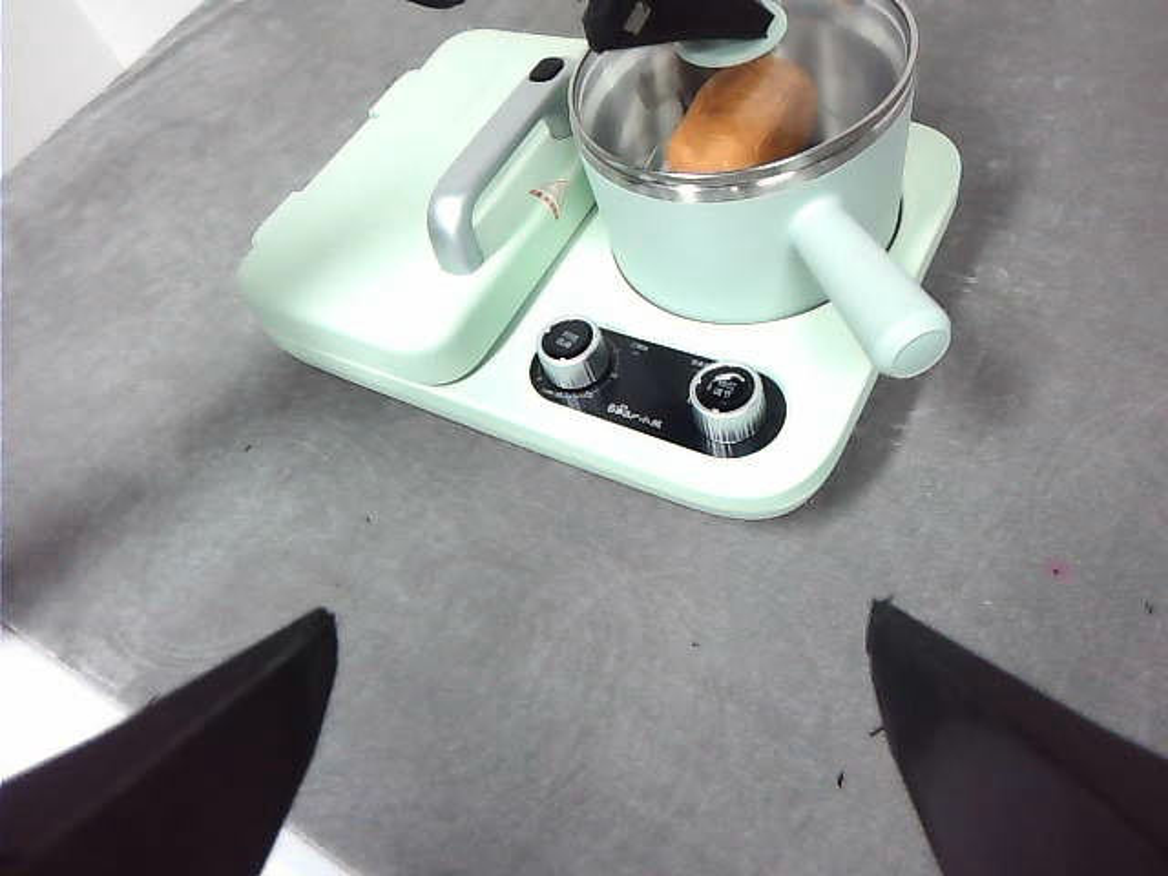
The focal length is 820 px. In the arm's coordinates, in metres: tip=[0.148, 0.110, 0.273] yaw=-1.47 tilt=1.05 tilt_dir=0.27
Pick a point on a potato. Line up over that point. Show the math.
Potato: pixel (740, 114)
Going straight down, the gripper lands: below the picture
Gap right in the picture ≈ 0.035 m
Gap up in the picture ≈ 0.288 m
Picture right, in the arm's axes = (cos(yaw), sin(yaw)) = (cos(-1.47), sin(-1.47)) = (0.101, -0.995)
Picture up, in the arm's axes = (-sin(yaw), cos(yaw)) = (0.995, 0.101)
Move = gap right · picture right + gap up · picture up = 0.035 · (0.101, -0.995) + 0.288 · (0.995, 0.101) = (0.290, -0.006) m
New position = tip + move = (0.148, 0.110) + (0.290, -0.006) = (0.438, 0.104) m
Length of the move = √(0.290² + (-0.006)²) = 0.290 m
Lined up already (within 0.02 m)? 0.290 ≥ 0.02, so no
